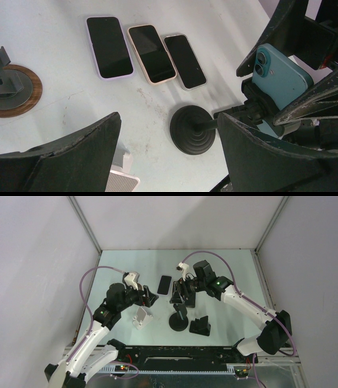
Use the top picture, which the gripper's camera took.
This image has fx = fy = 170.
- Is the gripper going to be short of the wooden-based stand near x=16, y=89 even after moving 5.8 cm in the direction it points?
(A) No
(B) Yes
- B
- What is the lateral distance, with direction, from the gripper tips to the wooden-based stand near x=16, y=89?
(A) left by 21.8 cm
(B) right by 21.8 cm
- A
